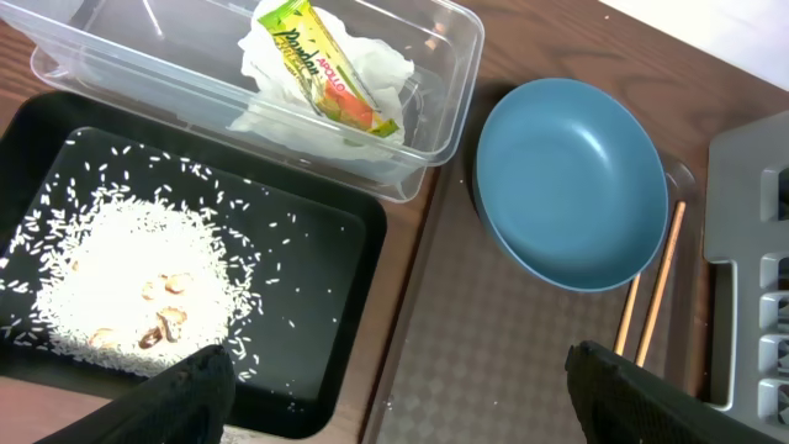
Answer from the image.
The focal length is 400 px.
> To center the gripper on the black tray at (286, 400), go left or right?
left
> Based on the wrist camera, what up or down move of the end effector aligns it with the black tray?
down by 19.1 centimetres
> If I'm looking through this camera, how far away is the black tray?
31.4 centimetres
